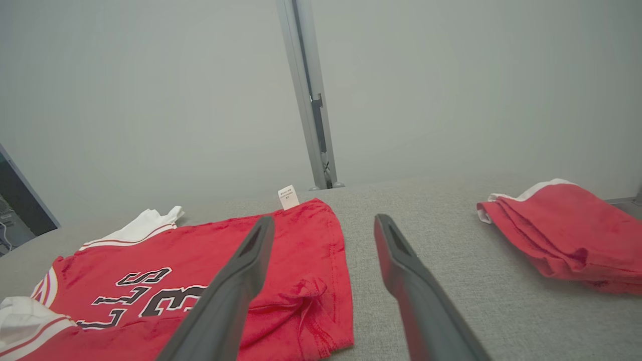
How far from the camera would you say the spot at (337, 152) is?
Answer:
About 72.6 centimetres
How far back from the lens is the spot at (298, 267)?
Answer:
About 26.8 centimetres
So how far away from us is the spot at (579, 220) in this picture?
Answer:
About 22.5 centimetres
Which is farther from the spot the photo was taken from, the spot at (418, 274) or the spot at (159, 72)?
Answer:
The spot at (159, 72)
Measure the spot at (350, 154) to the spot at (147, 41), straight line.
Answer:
About 60.4 centimetres
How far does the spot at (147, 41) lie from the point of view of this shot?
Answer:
About 61.2 centimetres
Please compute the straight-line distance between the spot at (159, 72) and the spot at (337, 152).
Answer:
About 52.3 centimetres
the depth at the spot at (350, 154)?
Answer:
About 72.5 centimetres
